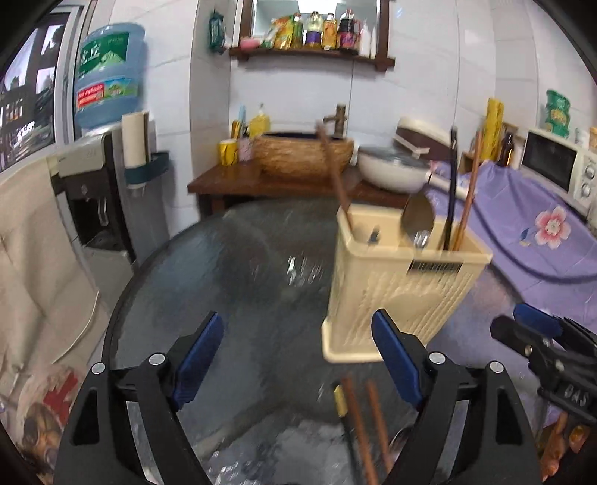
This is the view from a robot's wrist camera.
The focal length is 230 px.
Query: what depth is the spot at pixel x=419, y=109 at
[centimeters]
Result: Roughly 87.9 centimeters
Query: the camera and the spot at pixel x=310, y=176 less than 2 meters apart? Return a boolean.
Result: True
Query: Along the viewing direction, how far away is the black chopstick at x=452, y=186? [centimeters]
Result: Roughly 19.3 centimeters
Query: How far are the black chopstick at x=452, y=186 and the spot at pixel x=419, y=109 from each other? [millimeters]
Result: Roughly 1050 millimeters
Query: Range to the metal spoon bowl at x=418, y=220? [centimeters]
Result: Roughly 19.7 centimeters
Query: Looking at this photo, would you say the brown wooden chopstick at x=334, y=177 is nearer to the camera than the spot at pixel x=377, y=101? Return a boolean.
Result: True
